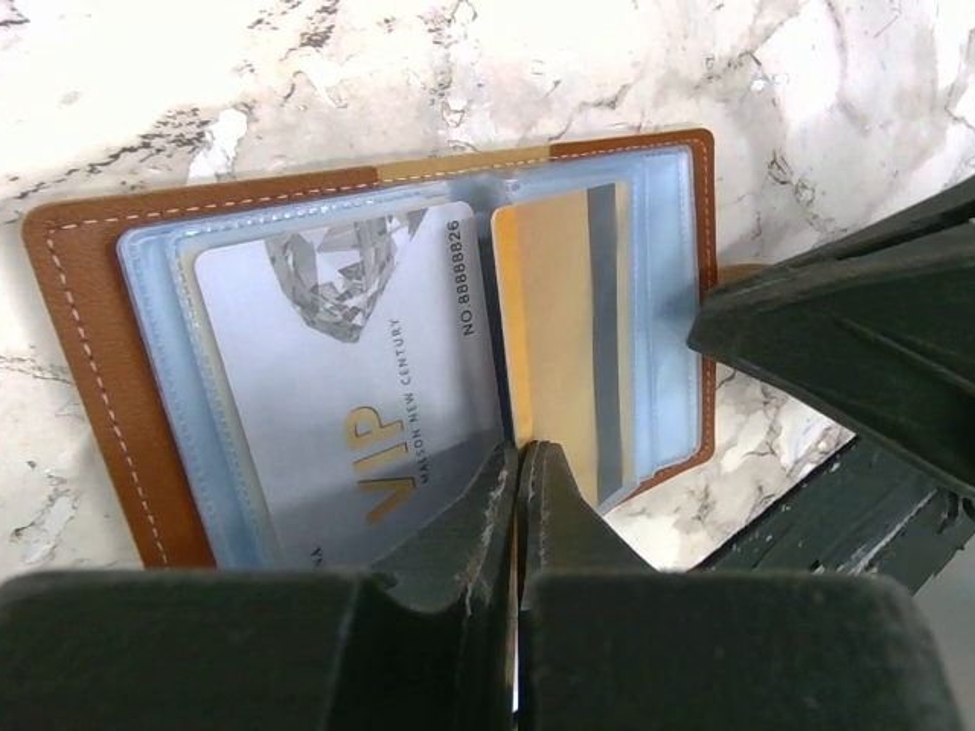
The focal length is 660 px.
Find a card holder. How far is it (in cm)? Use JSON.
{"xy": [143, 282], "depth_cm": 10.8}
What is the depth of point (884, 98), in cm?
24.4
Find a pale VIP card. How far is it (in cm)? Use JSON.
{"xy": [346, 308], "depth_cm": 12.6}
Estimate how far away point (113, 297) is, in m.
0.107
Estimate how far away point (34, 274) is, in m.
0.106
